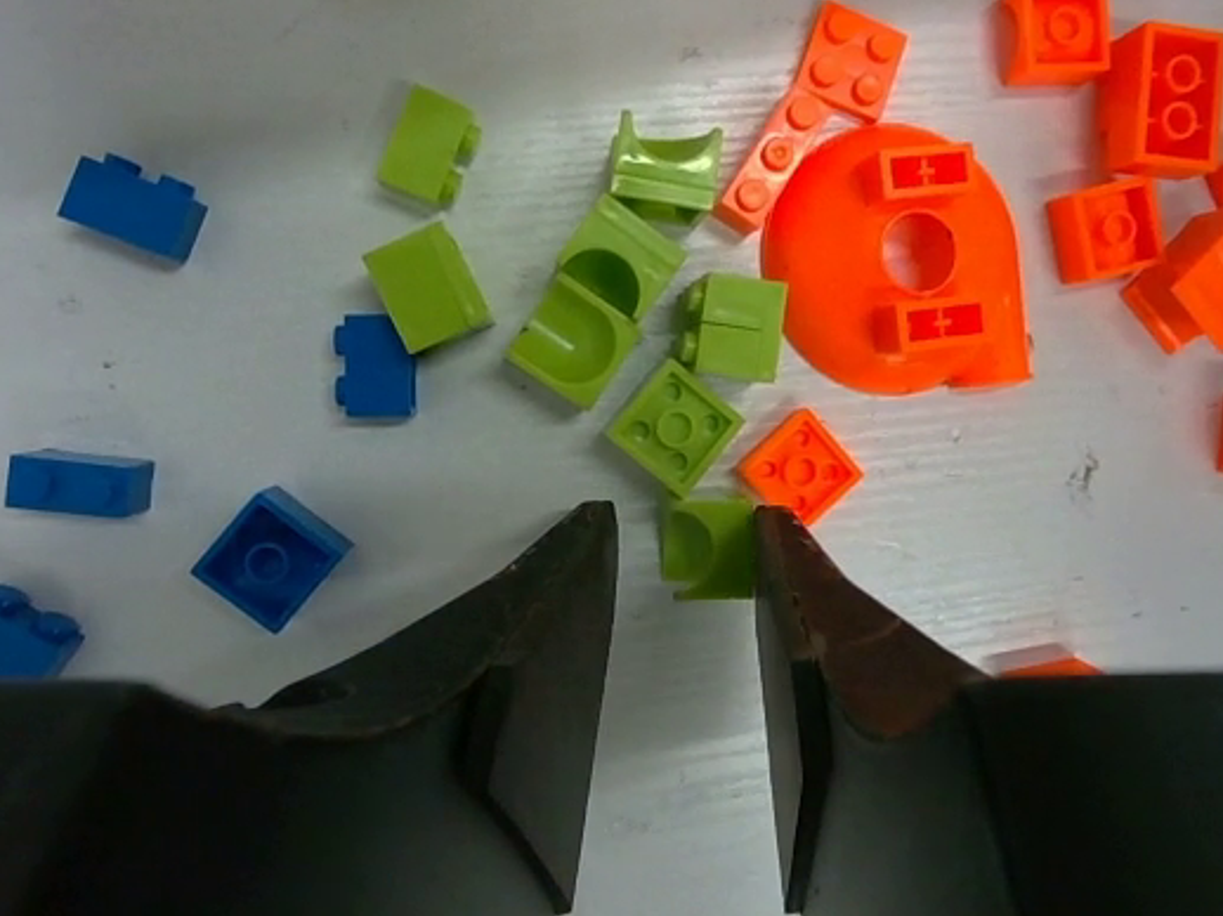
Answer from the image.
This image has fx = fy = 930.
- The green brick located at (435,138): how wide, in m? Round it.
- Roughly 0.01 meters
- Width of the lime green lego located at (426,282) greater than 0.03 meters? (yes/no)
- No
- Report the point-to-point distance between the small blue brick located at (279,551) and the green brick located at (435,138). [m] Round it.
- Roughly 0.07 meters
